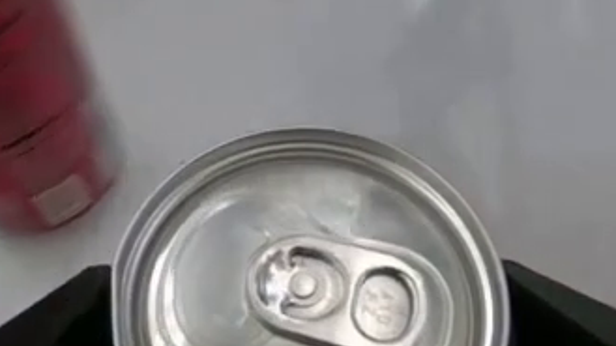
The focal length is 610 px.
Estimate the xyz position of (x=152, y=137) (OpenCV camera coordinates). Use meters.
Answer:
(-0.065, -0.015, 0.248)

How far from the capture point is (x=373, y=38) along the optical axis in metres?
0.28

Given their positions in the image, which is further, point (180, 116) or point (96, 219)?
point (180, 116)

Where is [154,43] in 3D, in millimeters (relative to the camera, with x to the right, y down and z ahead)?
(-71, -59, 277)

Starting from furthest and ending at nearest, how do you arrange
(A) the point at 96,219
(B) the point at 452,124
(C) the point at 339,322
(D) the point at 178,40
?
1. (D) the point at 178,40
2. (B) the point at 452,124
3. (A) the point at 96,219
4. (C) the point at 339,322

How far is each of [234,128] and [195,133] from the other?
0.02 m

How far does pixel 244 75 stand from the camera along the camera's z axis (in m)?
0.27

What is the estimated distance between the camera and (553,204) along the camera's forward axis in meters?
0.23

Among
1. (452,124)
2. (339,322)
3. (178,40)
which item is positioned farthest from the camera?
(178,40)

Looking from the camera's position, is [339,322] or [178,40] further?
[178,40]

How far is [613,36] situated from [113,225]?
225 mm

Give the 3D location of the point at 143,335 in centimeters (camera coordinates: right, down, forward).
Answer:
(-2.2, 2.2, 7.8)

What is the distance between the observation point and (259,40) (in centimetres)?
27.8

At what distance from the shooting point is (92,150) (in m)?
0.20

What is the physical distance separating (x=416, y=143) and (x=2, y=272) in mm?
166

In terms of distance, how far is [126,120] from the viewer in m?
0.25

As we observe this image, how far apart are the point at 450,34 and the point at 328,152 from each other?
20.2 cm

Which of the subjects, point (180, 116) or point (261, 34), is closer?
point (180, 116)

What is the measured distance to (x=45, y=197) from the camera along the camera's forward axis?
0.645 ft

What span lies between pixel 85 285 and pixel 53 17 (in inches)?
3.93

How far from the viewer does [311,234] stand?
8.7cm

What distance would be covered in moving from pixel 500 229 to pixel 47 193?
159 millimetres

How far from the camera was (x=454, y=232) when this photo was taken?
0.09 meters
